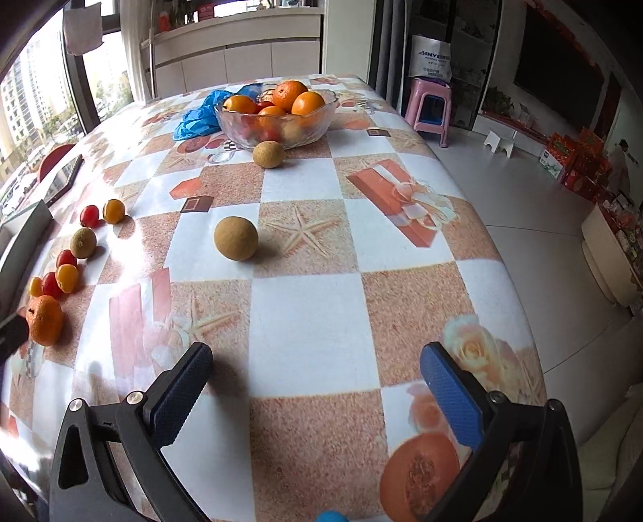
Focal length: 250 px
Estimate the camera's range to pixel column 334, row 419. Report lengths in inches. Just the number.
3.9
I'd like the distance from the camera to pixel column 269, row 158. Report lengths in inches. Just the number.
7.5
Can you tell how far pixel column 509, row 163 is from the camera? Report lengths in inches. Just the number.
58.3
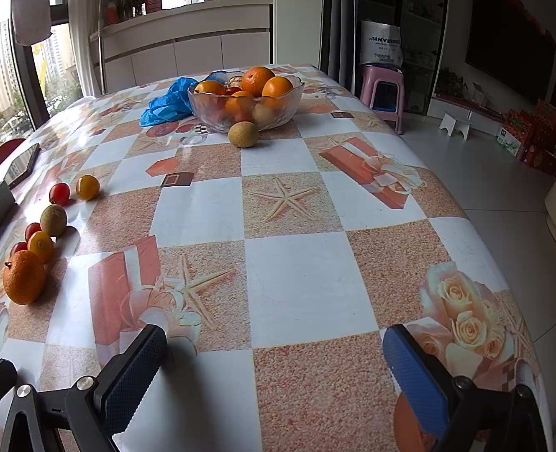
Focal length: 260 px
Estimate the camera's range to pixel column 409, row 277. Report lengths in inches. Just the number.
5.2
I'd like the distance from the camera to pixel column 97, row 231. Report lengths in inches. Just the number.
6.2
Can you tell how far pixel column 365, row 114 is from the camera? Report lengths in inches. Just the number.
11.7
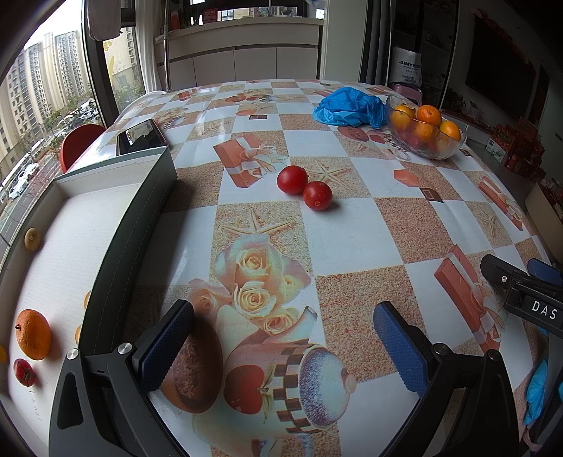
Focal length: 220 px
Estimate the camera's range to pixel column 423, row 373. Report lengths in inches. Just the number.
2.0
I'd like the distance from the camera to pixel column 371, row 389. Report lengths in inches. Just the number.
3.4
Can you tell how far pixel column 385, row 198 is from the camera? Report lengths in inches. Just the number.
6.8
